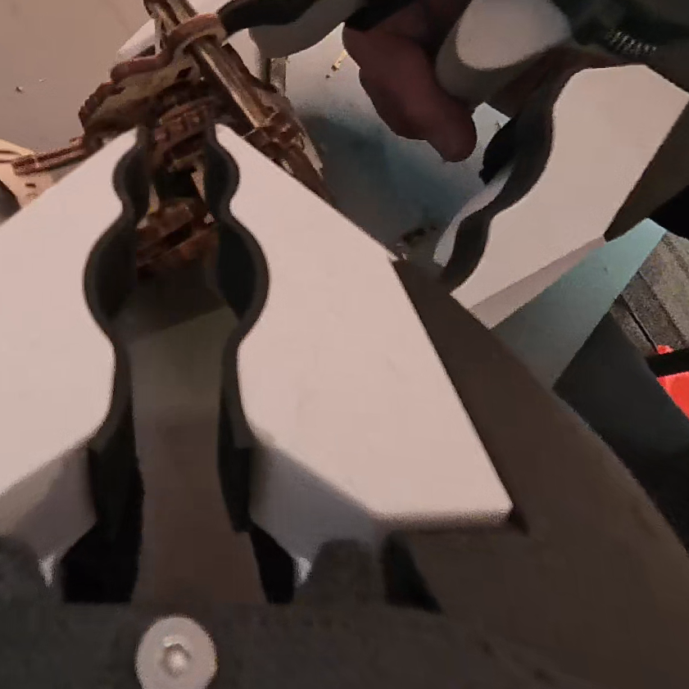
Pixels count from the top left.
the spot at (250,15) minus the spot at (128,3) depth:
-4.9 cm
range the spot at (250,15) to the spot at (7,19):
8.0 cm
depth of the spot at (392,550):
7.0 cm
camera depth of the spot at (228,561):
17.8 cm
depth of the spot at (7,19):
16.7 cm
